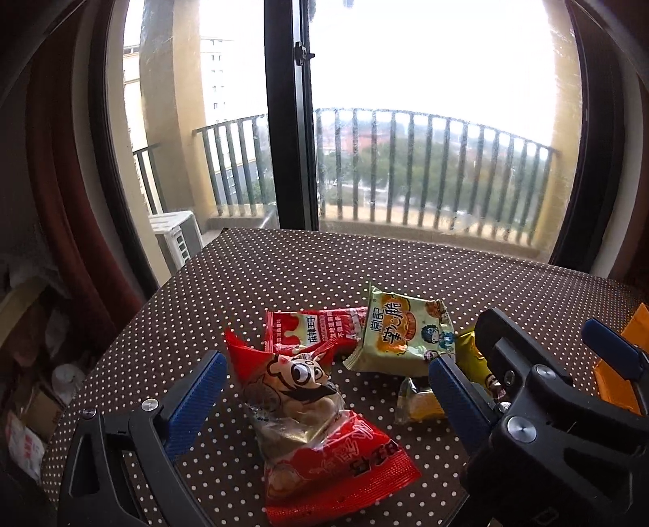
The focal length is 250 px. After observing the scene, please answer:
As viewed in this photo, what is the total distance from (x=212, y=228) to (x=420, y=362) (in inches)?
85.51

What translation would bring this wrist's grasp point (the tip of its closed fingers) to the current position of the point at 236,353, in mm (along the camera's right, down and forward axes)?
(-65, 18, 35)

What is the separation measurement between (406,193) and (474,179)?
0.572 ft

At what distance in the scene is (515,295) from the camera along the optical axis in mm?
292

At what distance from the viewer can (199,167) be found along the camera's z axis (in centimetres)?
185.3

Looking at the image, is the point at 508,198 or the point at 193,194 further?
the point at 193,194

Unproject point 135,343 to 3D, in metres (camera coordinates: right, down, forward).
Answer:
(-0.247, 0.081, 0.241)

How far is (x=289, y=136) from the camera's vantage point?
43.6 centimetres

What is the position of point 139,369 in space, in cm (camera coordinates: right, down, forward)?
(-21.7, 10.3, 21.2)

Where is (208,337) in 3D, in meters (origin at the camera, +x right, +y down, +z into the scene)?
(-0.137, 0.066, 0.256)

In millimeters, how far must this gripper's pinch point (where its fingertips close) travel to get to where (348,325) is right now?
115

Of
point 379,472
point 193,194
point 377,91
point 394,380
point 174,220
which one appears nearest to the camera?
point 379,472

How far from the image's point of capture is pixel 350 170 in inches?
21.06

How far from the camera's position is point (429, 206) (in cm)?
55.2

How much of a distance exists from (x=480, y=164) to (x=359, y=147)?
0.940 ft

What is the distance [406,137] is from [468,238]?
302mm

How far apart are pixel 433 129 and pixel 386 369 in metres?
0.499

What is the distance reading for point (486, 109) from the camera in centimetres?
36.9

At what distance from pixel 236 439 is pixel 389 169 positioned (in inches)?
22.12

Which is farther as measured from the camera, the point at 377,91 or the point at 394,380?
the point at 377,91

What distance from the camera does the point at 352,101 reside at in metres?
0.431

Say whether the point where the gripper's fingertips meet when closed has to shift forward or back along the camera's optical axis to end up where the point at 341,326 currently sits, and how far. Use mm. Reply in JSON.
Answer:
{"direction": "forward", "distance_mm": 113}

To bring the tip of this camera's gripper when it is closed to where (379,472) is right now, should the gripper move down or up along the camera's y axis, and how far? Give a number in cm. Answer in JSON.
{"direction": "down", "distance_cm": 8.2}

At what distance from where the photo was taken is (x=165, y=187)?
190.2 cm

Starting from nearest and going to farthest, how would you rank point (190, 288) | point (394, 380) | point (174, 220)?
1. point (394, 380)
2. point (190, 288)
3. point (174, 220)

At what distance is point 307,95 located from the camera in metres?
0.417

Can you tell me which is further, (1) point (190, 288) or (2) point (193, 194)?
(2) point (193, 194)
